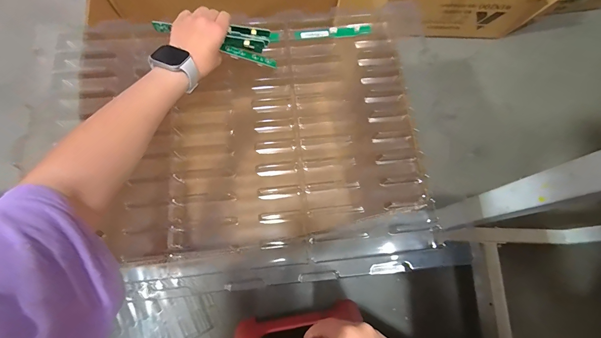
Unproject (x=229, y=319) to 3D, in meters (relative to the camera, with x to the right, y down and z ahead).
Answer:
(-0.210, 0.444, 0.920)

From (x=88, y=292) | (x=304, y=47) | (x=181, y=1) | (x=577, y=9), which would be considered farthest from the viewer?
(x=577, y=9)

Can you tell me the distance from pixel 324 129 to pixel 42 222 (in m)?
0.378

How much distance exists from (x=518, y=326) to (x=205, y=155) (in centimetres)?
122.5

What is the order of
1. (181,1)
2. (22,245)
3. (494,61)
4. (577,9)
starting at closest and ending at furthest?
(22,245) < (181,1) < (494,61) < (577,9)

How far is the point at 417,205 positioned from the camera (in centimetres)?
47.7

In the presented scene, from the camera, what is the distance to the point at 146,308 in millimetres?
890

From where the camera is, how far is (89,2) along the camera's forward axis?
601 millimetres

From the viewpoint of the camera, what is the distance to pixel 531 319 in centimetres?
106.1

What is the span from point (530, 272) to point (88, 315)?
132.4 centimetres

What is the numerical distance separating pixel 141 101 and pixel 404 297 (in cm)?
91.2

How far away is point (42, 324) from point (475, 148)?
1276 millimetres

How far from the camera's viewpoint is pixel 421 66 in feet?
4.117

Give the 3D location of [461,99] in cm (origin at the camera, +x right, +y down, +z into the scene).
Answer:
(61.9, -26.5, 119.4)

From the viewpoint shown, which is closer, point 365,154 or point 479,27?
point 365,154

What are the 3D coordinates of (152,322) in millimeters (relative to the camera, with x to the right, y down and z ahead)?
(-422, 437, 887)

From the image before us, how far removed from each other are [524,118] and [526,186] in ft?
2.606

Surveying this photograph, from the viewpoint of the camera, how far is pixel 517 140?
1.048 metres

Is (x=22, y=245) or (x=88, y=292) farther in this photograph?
(x=88, y=292)

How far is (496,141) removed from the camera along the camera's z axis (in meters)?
1.101

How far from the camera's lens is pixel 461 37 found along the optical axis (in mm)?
1172

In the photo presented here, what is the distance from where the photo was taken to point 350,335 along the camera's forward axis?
31.2cm

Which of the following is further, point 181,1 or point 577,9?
point 577,9
